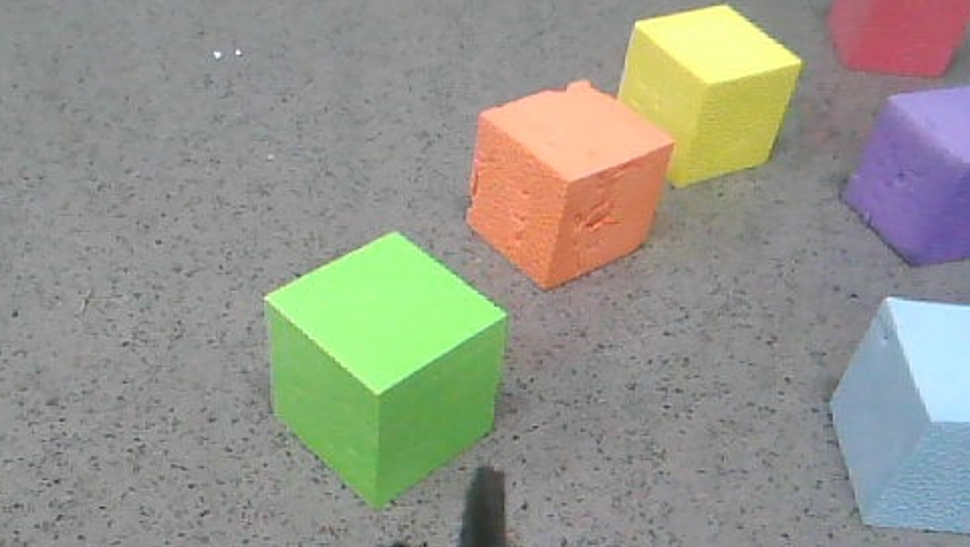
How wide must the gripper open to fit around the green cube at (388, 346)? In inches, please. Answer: 3.4in or so.
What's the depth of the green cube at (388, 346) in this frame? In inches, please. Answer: 12.8in or so.
